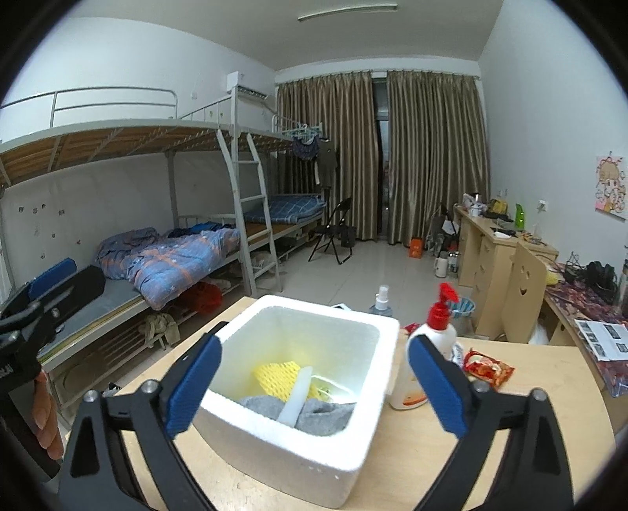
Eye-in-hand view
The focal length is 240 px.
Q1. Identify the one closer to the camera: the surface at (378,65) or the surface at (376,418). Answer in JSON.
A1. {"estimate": "surface at (376,418)"}

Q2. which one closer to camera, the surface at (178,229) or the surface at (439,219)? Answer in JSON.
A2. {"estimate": "surface at (178,229)"}

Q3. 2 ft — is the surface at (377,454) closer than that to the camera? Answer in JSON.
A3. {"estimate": true}

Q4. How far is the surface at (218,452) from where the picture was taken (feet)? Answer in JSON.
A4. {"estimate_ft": 0.6}

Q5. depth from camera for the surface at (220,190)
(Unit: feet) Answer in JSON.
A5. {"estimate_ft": 9.1}

